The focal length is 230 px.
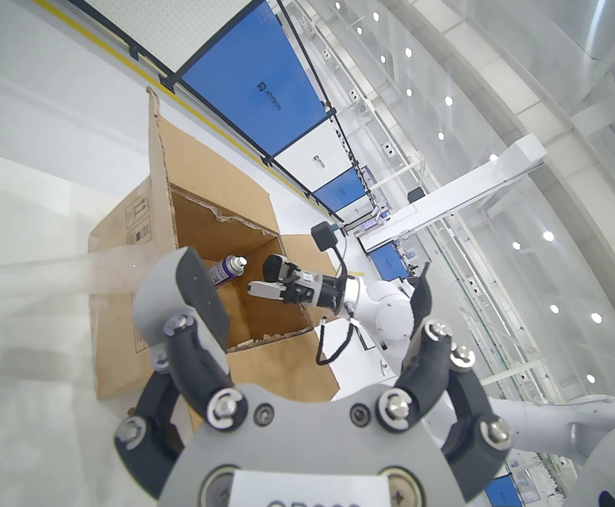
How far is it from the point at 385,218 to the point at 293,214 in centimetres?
310.4

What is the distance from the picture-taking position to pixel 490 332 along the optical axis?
6130 mm

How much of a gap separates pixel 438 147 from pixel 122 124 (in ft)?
22.465

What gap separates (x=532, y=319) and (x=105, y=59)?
863.4cm

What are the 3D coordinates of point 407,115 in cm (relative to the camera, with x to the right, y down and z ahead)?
(265.9, -386.6, 629.3)

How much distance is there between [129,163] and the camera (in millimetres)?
1174

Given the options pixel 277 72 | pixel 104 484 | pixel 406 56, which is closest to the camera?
pixel 104 484

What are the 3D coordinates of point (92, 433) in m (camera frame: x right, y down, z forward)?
(-0.255, 0.210, 0.240)

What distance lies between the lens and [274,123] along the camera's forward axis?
2633 millimetres

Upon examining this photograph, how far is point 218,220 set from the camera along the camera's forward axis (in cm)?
39.3

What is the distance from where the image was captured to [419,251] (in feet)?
22.391

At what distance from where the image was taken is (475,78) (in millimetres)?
4519

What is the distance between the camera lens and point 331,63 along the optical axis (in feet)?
18.805

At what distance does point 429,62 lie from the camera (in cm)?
516.3

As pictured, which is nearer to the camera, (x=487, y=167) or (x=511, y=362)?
(x=487, y=167)

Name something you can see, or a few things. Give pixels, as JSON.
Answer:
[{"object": "can", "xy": [225, 270]}]

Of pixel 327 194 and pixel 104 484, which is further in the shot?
pixel 327 194

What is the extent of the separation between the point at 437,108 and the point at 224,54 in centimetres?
560.7
